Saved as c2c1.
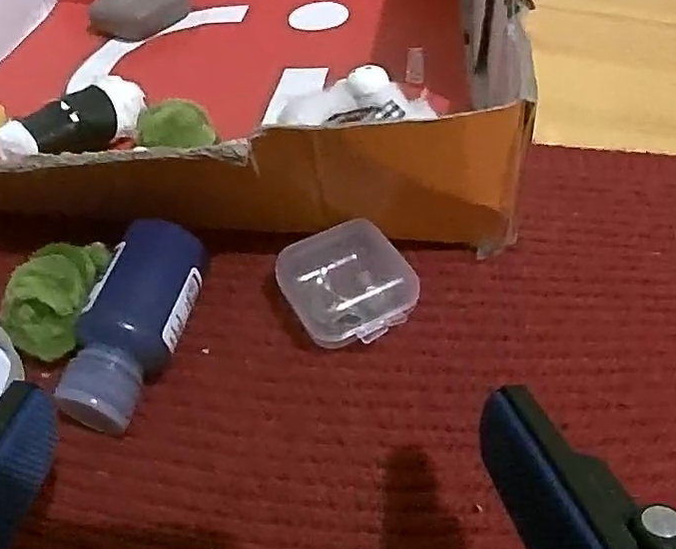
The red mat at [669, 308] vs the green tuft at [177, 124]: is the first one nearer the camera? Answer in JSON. {"value": true}
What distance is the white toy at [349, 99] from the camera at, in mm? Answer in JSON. {"value_mm": 211}
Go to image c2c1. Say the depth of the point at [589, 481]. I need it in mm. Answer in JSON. {"value_mm": 83}
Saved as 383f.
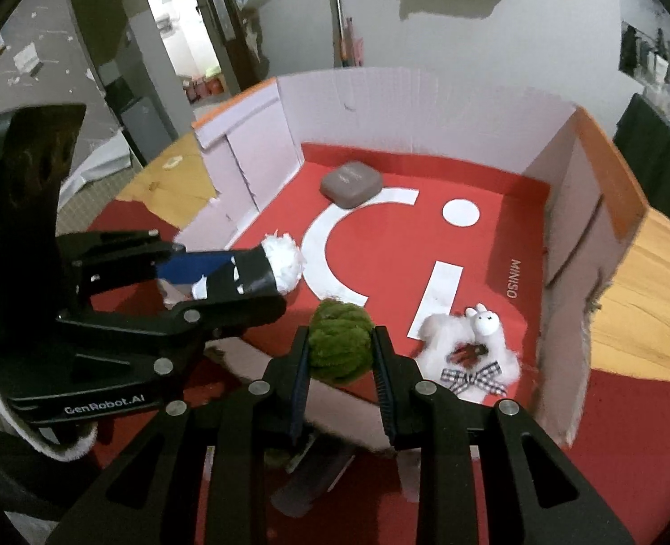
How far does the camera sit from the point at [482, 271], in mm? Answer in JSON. {"value_mm": 169}
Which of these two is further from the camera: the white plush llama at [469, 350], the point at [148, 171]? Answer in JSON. {"value": "point at [148, 171]"}
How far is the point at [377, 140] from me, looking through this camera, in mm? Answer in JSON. {"value_mm": 220}
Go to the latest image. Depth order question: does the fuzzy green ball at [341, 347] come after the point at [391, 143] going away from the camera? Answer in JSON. {"value": false}
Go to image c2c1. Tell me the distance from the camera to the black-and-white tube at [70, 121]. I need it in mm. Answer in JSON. {"value_mm": 205}
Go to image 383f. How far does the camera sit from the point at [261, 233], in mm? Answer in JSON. {"value_mm": 238}
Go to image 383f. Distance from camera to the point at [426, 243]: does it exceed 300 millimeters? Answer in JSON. {"value": false}
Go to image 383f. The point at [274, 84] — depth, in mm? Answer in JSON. {"value_mm": 213}
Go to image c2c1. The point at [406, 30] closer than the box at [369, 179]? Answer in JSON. {"value": false}
